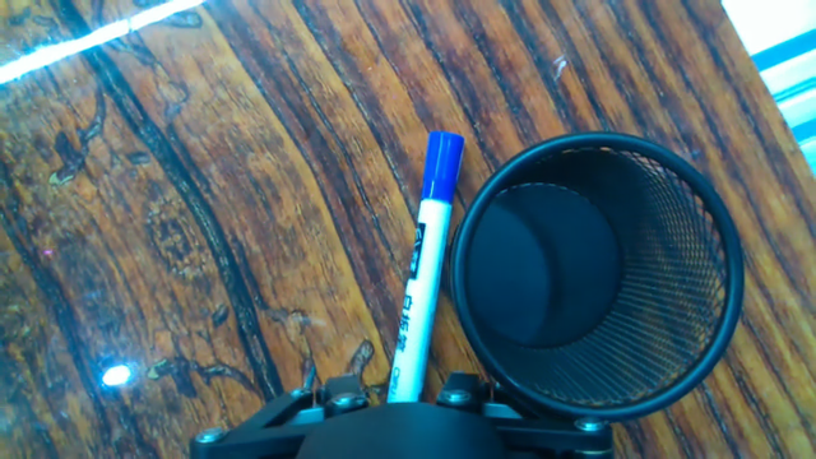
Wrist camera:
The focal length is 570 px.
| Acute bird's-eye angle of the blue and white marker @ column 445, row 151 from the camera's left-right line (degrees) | 81 |
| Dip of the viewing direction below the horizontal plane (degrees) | 89 |
